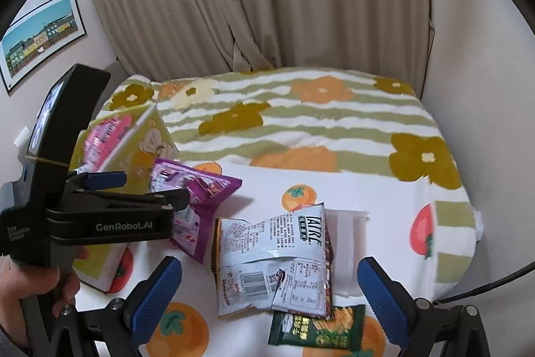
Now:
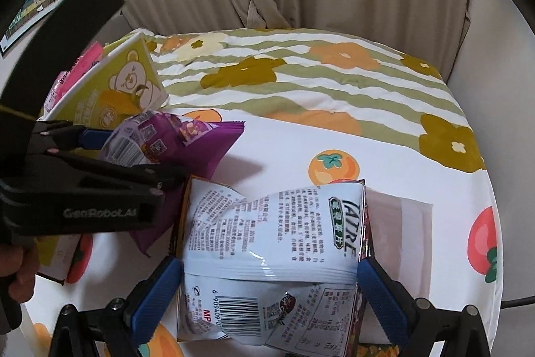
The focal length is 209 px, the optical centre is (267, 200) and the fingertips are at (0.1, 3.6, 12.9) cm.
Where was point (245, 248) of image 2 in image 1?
[254, 245]
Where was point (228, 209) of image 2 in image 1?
[243, 230]
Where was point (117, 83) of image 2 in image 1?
[144, 146]
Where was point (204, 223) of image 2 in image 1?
[232, 238]
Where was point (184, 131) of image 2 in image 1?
[210, 190]
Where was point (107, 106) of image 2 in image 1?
[138, 163]
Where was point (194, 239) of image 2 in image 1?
[227, 247]
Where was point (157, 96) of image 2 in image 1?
[171, 152]
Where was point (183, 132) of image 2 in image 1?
[210, 191]
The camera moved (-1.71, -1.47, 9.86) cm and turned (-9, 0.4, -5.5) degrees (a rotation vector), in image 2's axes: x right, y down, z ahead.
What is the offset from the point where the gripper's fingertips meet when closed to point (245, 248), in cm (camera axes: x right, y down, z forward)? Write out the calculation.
Match in image 1: (254, 245)
Lens distortion: small
Without the rotation = (254, 245) rotated by (9, -0.4, 5.5) degrees = (250, 210)
Shift in y = 210 - 248 = -38 px
Pixels from centre = 210 - 200 = 10 px
Depth = (focal length * move down - pixels from centre * move ahead) / shift = (209 * (-1.47) - 10 * 9.86) / (-38) = (-307.23 - 98.6) / (-38) = -405.83 / (-38) = 10.7 cm
Right of the camera = (x - centre x) * depth / focal length = (245 - 267) * 10.7 / 209 = -1.1 cm
Down from the camera = (y - centre y) * depth / focal length = (248 - 200) * 10.7 / 209 = 2.5 cm
From the fingertips = (right, down, depth) - fingertips = (-1.1, 2.5, 10.7) - (0.1, 3.6, 12.9) = (-1.2, -1.1, -2.2) cm
Between the fingers? maybe
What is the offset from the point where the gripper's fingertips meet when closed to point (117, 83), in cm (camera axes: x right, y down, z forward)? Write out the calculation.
Match in image 1: (144, 146)
Lens distortion: too large to triangulate
Depth ~ 15.9 cm
Right of the camera ~ -16.8 cm
Down from the camera ~ -13.0 cm
From the fingertips = (right, down, depth) - fingertips = (-16.8, -13.0, 15.9) - (0.1, 3.6, 12.9) = (-16.9, -16.6, 3.0) cm
Between the fingers? no
